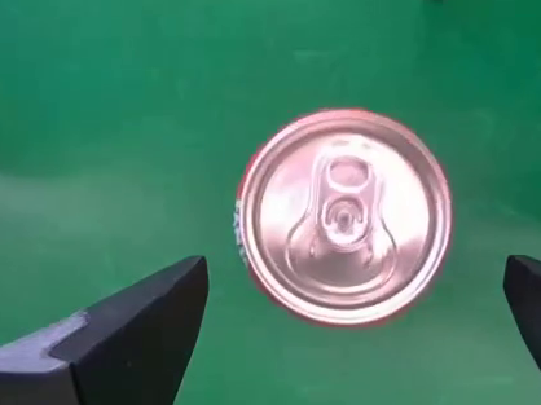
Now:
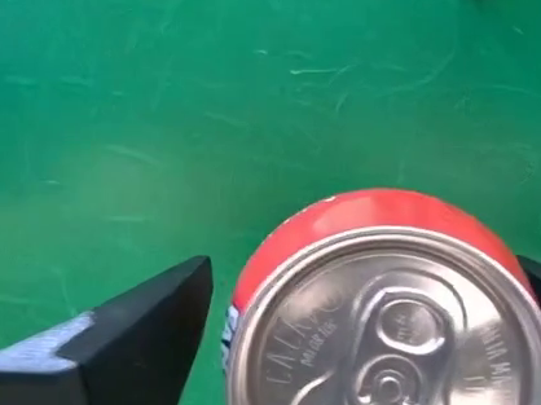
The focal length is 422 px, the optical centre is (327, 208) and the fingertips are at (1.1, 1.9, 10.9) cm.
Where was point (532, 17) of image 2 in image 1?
[480, 14]
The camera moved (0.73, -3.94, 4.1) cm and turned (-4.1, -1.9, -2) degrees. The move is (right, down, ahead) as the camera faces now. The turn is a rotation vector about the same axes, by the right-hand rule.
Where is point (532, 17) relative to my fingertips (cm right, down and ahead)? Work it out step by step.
In image 1: (480, 14)
Lens distortion: small
With the camera's turn undone = (480, 14) rotated by (4.1, 1.9, 2) degrees = (510, -21)
Disparity in y = -21 - 17 = -38 px
Pixels from centre = -21 - 208 = -229 px
Depth = (focal length · move down - pixels from centre · move ahead) / disparity = (422 · (-3.94) - (-229) · 4.1) / (-38) = (-1662.68 - (-938.9)) / (-38) = -723.78 / (-38) = 19.0 cm
Right of the camera = (x - centre x) · depth / focal length = (532 - 327) · 19.0 / 422 = 9.2 cm
Down from the camera = (y - centre y) · depth / focal length = (17 - 208) · 19.0 / 422 = -8.6 cm
Offset = (right, down, depth) - fingertips = (9.2, -8.6, 19.0) - (1.1, 1.9, 10.9) = (8.1, -10.5, 8.1) cm
Between the fingers? no
